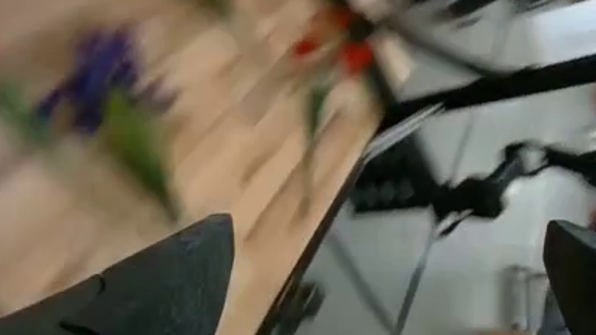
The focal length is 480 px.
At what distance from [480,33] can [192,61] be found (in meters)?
3.962

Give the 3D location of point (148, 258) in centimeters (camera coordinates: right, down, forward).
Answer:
(-2.5, 1.5, 8.5)

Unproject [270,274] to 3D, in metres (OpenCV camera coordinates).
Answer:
(-0.034, 0.139, 0.636)

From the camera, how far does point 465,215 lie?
38.99 inches

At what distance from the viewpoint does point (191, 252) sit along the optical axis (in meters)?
0.087

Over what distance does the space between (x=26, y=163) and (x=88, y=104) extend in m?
0.077

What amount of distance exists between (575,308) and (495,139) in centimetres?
427.9

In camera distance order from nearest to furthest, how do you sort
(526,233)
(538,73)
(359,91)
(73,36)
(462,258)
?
(73,36) → (538,73) → (359,91) → (462,258) → (526,233)

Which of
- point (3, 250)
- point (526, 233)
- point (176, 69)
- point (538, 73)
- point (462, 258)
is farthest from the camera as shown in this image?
point (526, 233)

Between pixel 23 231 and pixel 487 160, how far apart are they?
3.817m

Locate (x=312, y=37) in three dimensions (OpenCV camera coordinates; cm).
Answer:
(2.4, -20.6, 76.4)

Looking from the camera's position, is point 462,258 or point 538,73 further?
point 462,258

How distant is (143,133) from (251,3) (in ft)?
0.860

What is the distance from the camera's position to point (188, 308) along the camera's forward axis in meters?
0.086

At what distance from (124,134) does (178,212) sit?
0.330 ft

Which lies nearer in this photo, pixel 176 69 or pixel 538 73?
pixel 176 69

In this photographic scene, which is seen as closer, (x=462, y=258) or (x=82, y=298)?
(x=82, y=298)

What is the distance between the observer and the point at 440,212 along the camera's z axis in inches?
39.94

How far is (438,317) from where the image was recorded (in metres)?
2.852

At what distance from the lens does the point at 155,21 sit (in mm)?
551

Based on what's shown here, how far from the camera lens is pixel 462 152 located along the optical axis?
3.431 meters

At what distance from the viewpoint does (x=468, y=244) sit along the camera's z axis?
132.01 inches

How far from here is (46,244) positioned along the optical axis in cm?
43.9
